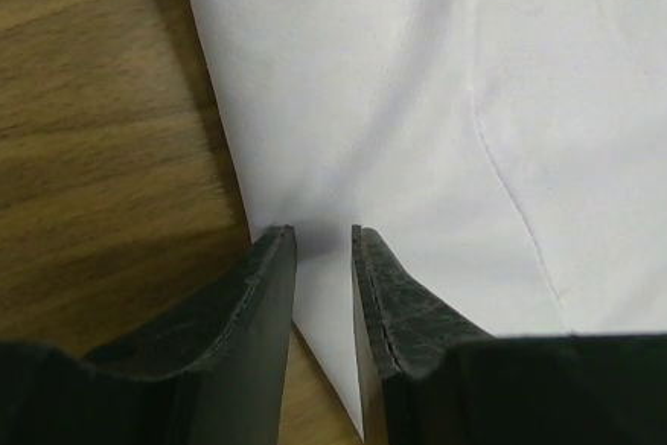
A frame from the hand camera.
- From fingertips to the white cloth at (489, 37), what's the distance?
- About 75 millimetres
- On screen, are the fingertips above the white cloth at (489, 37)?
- No
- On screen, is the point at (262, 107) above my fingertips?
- Yes
